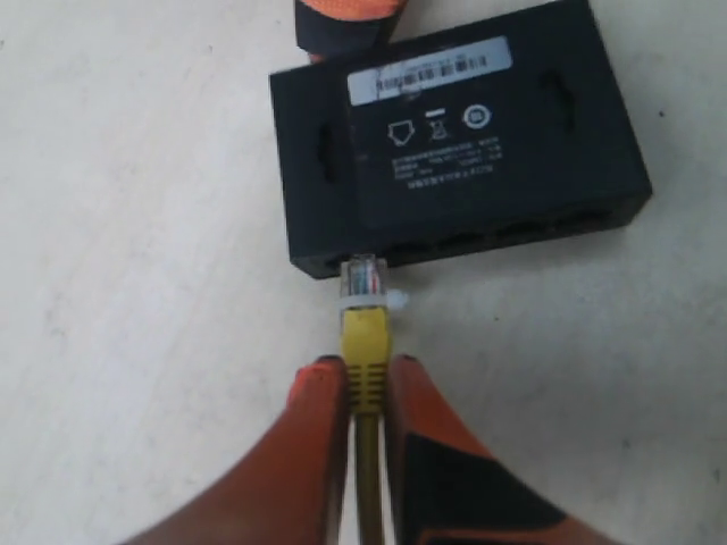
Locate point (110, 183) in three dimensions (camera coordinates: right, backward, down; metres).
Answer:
(-0.079, -0.177, -0.020)

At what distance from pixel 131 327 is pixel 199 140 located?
60 mm

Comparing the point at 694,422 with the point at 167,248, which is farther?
the point at 167,248

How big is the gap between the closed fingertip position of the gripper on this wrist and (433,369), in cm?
2.7

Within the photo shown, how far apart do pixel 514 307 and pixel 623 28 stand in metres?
0.09

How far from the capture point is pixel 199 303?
0.523 ft

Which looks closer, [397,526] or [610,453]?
[397,526]

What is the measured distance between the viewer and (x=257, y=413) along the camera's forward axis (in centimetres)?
14.7

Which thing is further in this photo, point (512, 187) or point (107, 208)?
point (107, 208)

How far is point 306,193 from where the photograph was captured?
13.4 centimetres

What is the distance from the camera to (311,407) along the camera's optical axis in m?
0.09

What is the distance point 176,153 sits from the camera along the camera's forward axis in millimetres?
176

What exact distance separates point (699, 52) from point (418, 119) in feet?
0.28

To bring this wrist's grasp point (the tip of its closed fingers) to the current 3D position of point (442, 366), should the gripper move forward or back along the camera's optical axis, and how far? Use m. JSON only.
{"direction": "forward", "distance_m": 0.021}

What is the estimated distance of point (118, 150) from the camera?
0.593ft

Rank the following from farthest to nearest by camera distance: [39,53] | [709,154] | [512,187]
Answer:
[39,53], [709,154], [512,187]

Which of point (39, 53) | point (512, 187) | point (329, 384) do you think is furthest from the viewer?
point (39, 53)

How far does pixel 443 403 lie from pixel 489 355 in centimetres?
4.9

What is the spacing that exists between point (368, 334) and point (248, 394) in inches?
2.01

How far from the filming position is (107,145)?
0.597ft

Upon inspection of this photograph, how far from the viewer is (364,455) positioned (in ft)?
0.36

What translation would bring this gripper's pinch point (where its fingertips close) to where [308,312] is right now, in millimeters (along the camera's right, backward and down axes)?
(-16, -33, -14)

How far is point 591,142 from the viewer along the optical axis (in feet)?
0.41

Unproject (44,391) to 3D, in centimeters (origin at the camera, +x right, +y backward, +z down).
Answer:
(-8.9, -16.0, 4.1)

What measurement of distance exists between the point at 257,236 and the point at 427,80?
0.07m

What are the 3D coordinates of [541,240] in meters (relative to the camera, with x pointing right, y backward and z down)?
(0.046, -0.143, -0.002)

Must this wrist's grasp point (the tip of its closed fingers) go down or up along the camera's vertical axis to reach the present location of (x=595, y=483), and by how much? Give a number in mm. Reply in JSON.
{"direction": "down", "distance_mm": 21}
